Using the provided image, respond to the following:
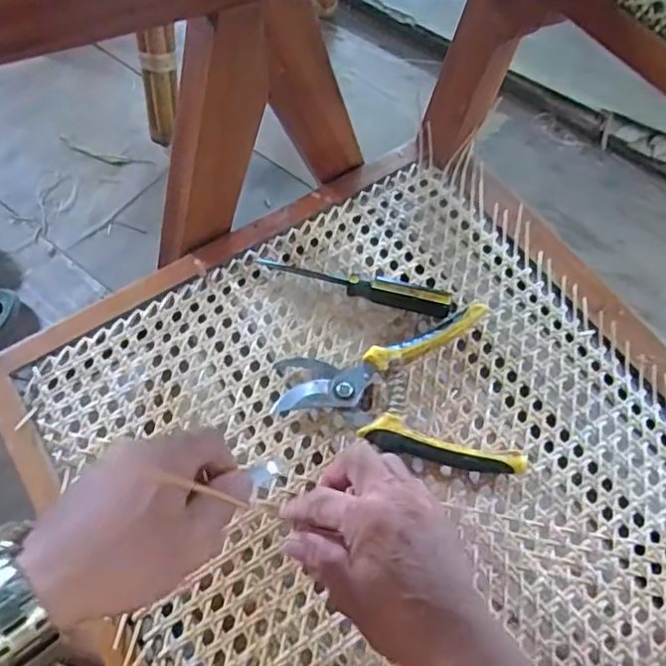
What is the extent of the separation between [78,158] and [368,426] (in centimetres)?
93.8

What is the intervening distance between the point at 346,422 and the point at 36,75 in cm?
111.4

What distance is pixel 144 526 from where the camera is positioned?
0.958 feet

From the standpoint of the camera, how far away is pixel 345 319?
0.513m

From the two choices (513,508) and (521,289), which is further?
(521,289)

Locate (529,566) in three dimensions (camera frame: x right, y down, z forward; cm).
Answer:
(13.6, 16.1, 43.1)

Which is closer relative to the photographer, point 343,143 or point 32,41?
point 32,41

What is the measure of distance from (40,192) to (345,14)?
0.763m

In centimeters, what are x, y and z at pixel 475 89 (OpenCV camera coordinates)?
(12.1, -20.6, 52.8)

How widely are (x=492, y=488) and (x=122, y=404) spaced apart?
28.5 cm

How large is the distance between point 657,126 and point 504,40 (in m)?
0.845

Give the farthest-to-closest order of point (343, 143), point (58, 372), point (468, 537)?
point (343, 143)
point (58, 372)
point (468, 537)

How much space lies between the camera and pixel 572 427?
1.572ft

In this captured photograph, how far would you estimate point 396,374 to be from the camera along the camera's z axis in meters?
0.487

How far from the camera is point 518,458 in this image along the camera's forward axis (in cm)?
44.6

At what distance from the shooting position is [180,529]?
0.308 metres

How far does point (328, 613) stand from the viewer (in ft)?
1.358

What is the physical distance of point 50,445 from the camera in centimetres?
46.0

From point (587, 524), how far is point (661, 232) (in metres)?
0.876

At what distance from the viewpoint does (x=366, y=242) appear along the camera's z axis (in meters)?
0.550

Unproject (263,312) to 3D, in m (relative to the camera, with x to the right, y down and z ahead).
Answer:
(-0.057, -0.017, 0.516)

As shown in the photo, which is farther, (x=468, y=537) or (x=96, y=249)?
(x=96, y=249)

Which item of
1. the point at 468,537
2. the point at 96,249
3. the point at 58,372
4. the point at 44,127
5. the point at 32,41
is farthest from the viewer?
the point at 44,127
